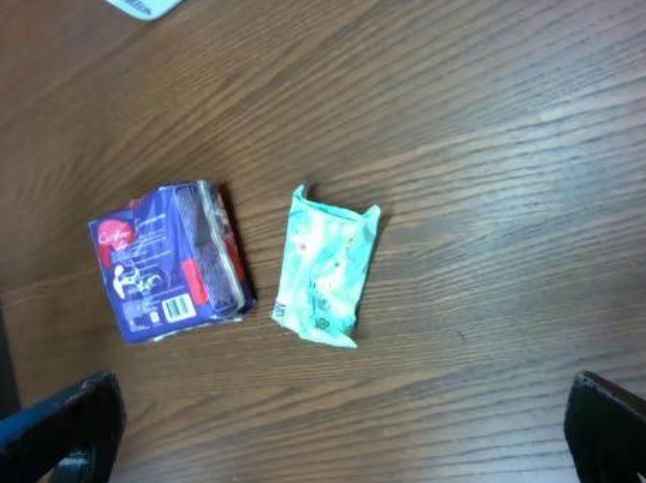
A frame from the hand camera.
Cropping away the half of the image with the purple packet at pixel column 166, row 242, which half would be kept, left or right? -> Right.
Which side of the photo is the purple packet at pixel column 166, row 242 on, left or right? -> Left.
